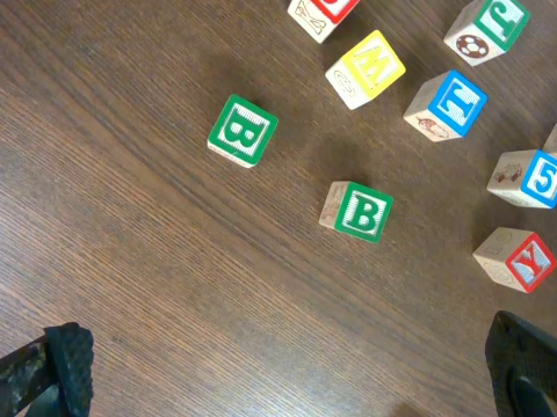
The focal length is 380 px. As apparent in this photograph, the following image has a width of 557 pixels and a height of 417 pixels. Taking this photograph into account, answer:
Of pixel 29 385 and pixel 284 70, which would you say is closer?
pixel 29 385

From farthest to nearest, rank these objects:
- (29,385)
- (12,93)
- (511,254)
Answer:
(511,254) > (12,93) > (29,385)

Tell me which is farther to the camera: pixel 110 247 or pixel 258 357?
pixel 258 357

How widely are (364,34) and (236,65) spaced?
8.8 cm

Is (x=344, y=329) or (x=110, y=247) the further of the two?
(x=344, y=329)

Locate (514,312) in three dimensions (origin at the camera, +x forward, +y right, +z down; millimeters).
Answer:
(278, 176, 77)

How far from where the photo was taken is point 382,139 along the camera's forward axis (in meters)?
0.252

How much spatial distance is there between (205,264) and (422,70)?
0.194m

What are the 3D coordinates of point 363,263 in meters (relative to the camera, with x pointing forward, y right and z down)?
(0.255, 0.058, 0.037)

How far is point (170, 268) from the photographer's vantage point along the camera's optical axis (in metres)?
0.232

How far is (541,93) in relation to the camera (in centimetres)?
27.1

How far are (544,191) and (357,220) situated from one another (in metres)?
0.129

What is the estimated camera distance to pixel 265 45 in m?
0.235

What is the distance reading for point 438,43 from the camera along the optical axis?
0.836ft

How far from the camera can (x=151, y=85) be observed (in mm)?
224

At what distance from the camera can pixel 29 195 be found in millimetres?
216

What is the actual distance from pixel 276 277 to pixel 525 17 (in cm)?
22.4

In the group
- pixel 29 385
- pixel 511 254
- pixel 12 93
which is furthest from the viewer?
pixel 511 254

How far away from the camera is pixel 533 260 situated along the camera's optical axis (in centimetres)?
24.3

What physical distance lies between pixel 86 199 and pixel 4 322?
86 millimetres

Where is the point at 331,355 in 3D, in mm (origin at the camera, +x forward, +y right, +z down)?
(254, 36, 99)

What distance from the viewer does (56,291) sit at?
221mm

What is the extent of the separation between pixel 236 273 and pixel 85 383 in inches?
5.90
